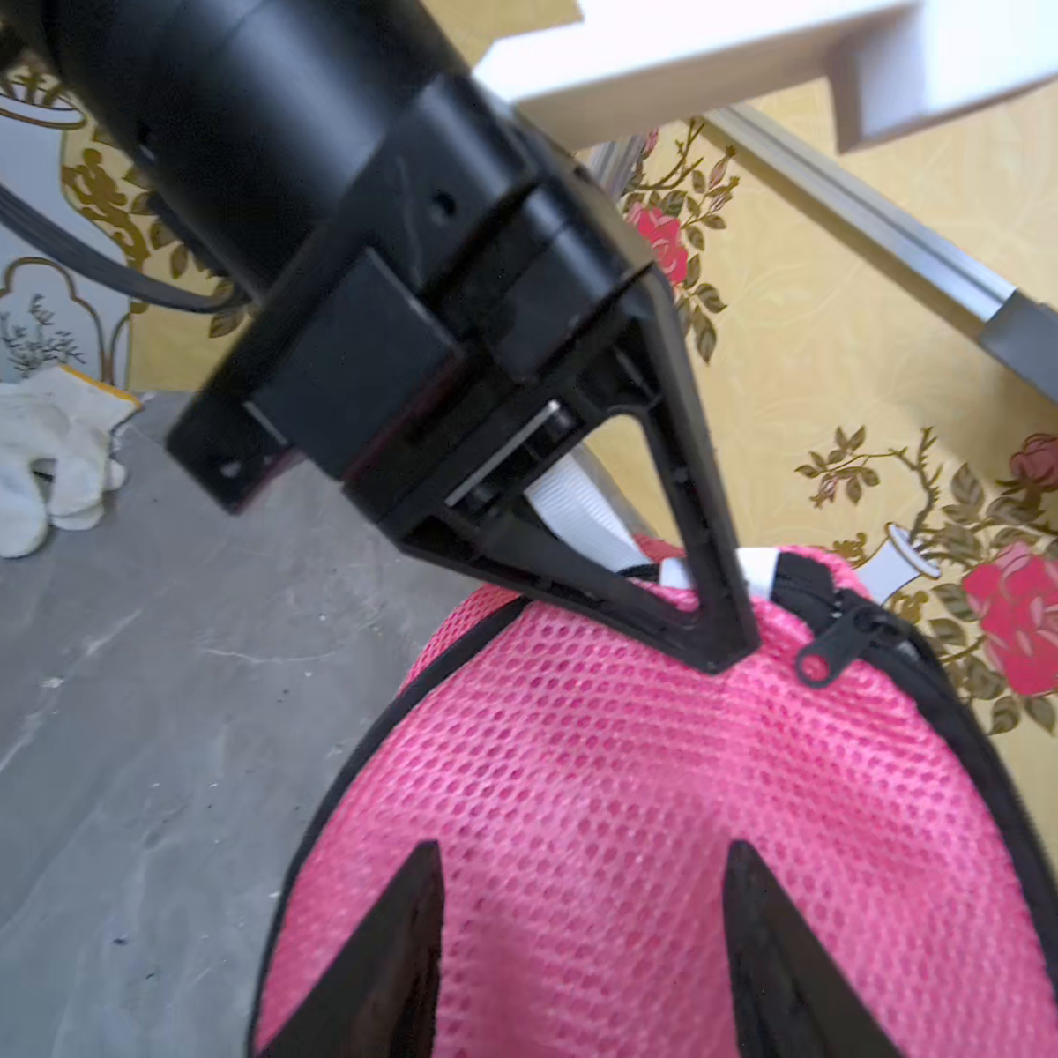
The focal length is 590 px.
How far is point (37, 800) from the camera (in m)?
0.328
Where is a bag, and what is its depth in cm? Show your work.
Location: (619, 853)
Endpoints: (324, 803), (1021, 803)
Size in the image = 1021 - 324 = 697 px
Real size ≈ 14.8 cm
Distance from the camera = focal length · real size / size in the image = 590 · 14.8 / 697 = 12.5 cm
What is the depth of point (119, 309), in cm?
52.0
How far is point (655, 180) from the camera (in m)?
0.734
